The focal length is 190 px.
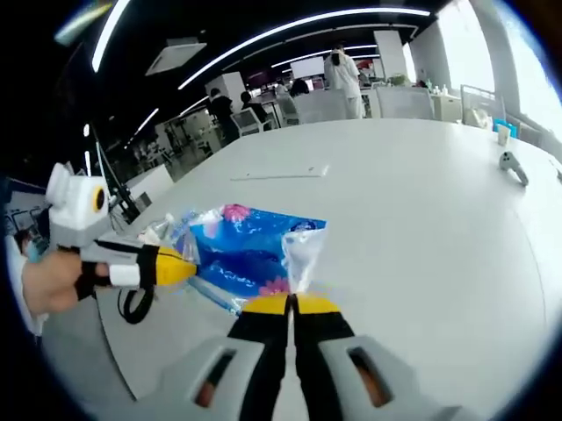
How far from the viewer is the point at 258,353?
52mm

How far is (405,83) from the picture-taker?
6.797 feet

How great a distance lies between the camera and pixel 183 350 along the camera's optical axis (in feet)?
0.530

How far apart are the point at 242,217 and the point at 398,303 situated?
0.640 ft

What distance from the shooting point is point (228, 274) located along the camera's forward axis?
0.529 feet

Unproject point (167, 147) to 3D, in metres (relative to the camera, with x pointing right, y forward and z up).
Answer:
(-3.671, 4.446, 1.977)

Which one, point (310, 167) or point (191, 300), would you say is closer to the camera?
point (191, 300)

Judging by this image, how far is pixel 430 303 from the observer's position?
0.447ft

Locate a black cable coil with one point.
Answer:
(131,308)

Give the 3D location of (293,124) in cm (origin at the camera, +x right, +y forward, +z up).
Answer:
(7.3, 247.6, 130.1)

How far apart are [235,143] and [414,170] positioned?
0.992 meters

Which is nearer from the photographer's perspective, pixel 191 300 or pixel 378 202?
pixel 191 300

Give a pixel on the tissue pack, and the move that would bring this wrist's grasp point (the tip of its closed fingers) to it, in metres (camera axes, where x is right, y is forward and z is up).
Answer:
[241,250], offset (-0.054, 0.036, 0.021)

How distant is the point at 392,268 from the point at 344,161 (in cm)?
31.9

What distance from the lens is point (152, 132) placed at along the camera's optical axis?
157.40 inches

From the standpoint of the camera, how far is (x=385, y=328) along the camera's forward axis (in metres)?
0.139

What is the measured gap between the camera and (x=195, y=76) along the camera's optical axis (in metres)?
3.576

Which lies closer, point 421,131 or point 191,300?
point 191,300

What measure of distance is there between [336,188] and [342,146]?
0.241 metres
